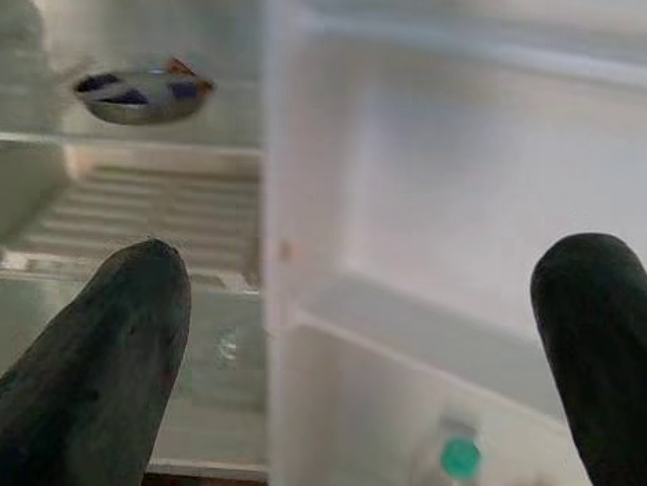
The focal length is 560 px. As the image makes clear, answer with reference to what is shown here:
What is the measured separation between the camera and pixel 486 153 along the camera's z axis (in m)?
0.335

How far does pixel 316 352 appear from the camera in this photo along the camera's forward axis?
0.436 m

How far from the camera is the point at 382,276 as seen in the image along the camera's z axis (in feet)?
1.348

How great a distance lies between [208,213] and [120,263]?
66.0 cm

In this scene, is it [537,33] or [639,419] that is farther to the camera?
[537,33]

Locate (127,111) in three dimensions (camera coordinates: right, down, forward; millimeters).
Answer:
(-209, -140, 592)

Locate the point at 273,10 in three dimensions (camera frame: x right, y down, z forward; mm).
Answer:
(-26, -119, 285)

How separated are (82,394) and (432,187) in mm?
321

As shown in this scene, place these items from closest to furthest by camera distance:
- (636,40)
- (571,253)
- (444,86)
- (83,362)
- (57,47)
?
(83,362) < (571,253) < (636,40) < (444,86) < (57,47)

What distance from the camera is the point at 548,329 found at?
9.5 cm

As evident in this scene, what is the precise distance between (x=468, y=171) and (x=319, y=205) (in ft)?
0.325

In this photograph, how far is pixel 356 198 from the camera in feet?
1.298

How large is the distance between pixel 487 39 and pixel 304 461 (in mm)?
392

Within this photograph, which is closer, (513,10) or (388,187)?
(513,10)

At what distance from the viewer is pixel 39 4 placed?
73.0cm

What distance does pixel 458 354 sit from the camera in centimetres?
35.4

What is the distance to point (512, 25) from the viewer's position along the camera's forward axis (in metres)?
0.256
